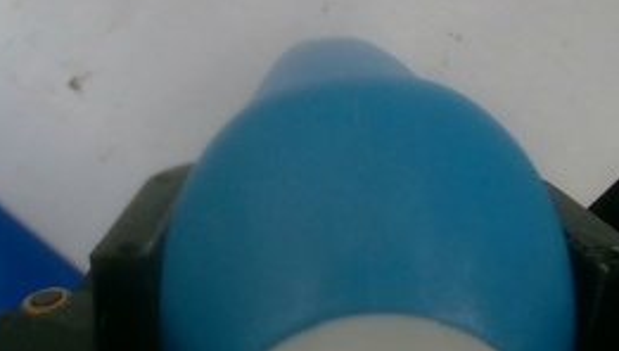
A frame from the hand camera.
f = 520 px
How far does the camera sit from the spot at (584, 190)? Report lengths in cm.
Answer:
approx. 28.9 cm
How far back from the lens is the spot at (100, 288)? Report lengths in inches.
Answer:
approx. 2.9 in
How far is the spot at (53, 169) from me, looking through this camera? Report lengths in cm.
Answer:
approx. 28.5 cm
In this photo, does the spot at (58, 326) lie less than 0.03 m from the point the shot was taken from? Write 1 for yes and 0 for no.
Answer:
0
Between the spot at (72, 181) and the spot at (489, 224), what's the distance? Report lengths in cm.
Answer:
approx. 26.7 cm
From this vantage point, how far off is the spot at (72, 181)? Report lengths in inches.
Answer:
approx. 11.3 in
